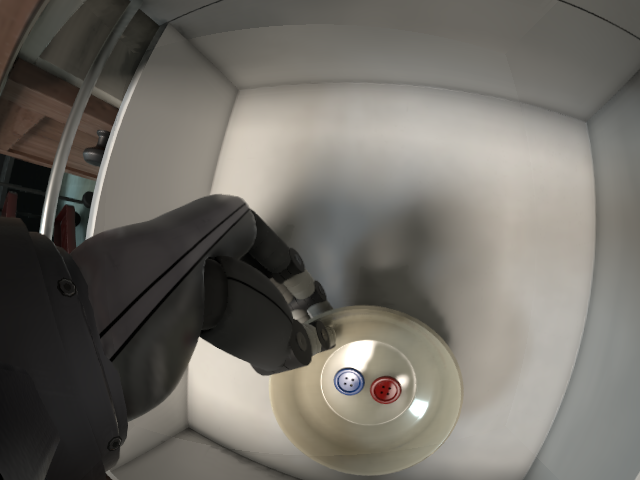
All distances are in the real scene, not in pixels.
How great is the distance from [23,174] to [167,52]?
2.517m

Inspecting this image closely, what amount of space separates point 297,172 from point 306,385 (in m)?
0.174

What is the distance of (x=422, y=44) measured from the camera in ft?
0.520

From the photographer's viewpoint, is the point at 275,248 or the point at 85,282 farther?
the point at 275,248

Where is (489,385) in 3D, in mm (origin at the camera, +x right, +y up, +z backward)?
(138, -118, -172)

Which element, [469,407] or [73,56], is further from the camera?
[469,407]

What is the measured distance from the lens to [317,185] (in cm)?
23.0

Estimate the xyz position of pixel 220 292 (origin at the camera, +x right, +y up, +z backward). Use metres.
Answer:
(-0.028, -0.015, -0.073)

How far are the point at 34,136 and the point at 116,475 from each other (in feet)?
1.354

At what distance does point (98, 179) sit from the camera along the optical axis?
0.147m

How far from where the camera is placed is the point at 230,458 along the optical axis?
0.712 ft

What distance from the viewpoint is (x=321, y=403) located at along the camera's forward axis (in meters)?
0.172

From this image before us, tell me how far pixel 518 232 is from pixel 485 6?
0.547 ft

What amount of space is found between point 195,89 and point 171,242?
0.216 metres

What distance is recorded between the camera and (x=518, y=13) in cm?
9.6

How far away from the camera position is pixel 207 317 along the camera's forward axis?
0.070 metres

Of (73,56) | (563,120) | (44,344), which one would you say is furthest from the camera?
(563,120)

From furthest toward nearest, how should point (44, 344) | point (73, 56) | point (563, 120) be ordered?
point (563, 120)
point (73, 56)
point (44, 344)

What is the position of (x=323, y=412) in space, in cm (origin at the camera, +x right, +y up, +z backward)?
(0.3, -12.4, -17.0)

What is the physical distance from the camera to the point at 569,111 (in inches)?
6.27

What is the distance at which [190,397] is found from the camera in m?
0.250

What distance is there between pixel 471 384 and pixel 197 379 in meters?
0.266

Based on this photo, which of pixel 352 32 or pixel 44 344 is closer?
pixel 44 344
